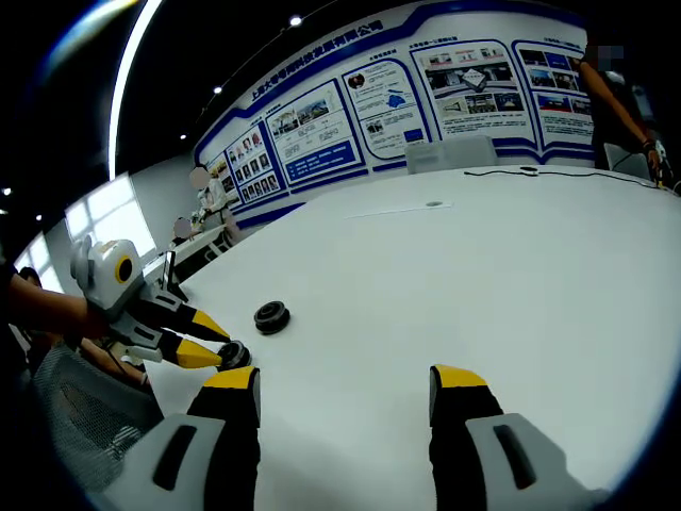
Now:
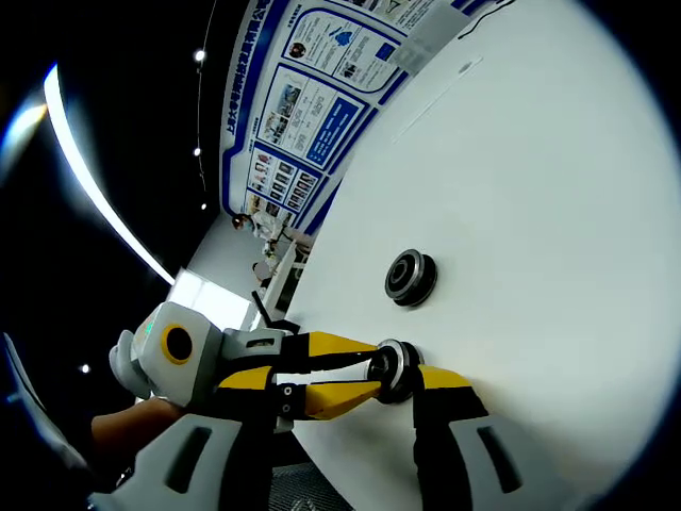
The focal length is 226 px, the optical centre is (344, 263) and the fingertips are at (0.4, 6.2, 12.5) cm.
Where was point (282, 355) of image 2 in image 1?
[176, 313]
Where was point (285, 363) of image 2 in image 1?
[175, 321]
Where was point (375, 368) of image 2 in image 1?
[223, 350]
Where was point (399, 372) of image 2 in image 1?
[234, 357]
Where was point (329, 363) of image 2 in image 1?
[200, 333]
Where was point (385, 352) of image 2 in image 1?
[233, 345]
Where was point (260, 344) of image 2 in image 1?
[164, 300]
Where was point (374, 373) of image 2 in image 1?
[222, 352]
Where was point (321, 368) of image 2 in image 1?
[194, 335]
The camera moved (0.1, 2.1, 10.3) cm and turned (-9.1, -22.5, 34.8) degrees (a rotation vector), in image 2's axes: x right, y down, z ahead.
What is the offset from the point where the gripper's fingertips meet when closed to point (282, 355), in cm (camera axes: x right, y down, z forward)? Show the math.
In image 1: (176, 313)
Lens distortion: too large to triangulate
Depth by eye ≈ 14.6 cm
Right of the camera ≈ -4.4 cm
Down from the camera ≈ 6.5 cm
Offset = (right, down, depth) - fingertips = (-4.4, 6.5, 14.6) - (0.4, 6.2, 12.5) = (-4.8, 0.3, 2.1) cm
Is that point where the fingertips would close? no
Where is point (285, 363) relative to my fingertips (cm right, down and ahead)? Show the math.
In image 1: (175, 321)
Lens distortion: too large to triangulate
Depth by eye ≈ 14.7 cm
Right of the camera ≈ -4.3 cm
Down from the camera ≈ 7.2 cm
Offset = (right, down, depth) - fingertips = (-4.3, 7.2, 14.7) - (0.4, 6.2, 12.5) = (-4.7, 1.0, 2.2) cm
Is that point where the fingertips would close? no
